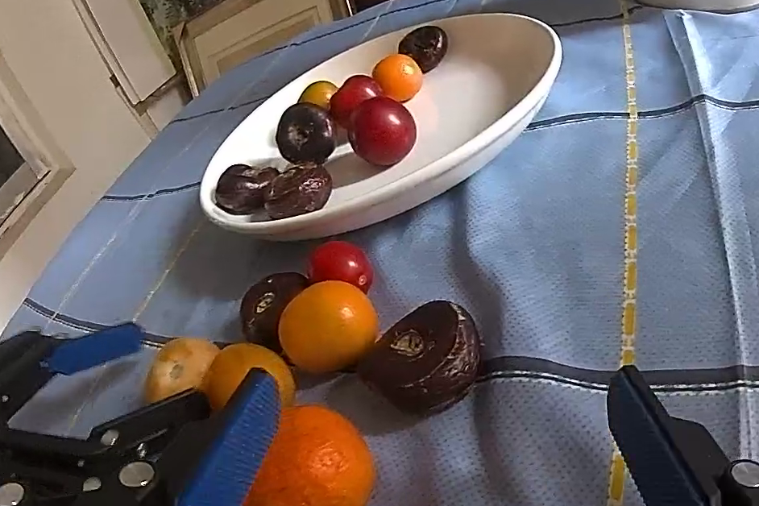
In this picture, how far from the camera is the red fruit located at x=382, y=134? Use inches.
10.8 in
Ignore everything else; how wide is the red fruit located at x=382, y=134? Use inches.
1.5 in
Could you figure out which of the white plate and the orange fruit located at x=310, y=491 is farther away?
the white plate
